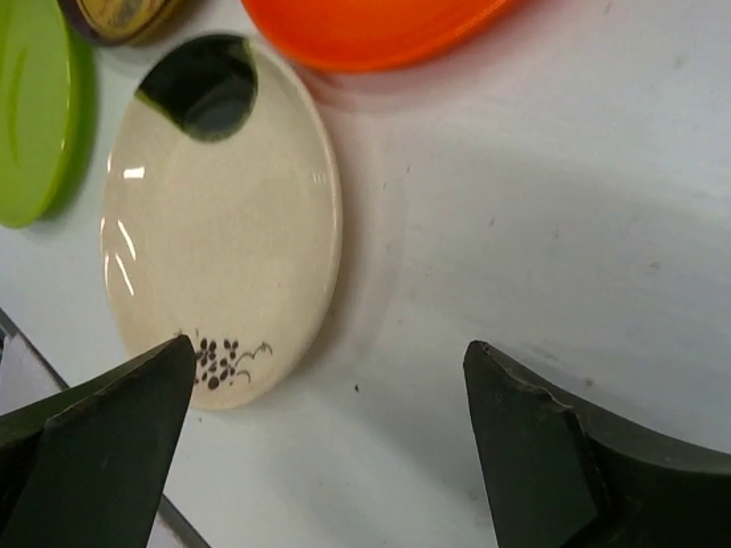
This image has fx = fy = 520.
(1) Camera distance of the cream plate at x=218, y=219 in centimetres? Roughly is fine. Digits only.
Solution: 23
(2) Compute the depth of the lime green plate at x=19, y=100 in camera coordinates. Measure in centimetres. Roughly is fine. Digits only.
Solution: 34
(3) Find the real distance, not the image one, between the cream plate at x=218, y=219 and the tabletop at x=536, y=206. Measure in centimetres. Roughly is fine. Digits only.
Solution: 14
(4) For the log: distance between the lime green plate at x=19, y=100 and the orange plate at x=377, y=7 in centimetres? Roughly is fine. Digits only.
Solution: 29
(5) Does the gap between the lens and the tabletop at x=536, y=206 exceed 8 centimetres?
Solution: yes
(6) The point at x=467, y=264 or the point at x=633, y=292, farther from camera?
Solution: point at x=467, y=264
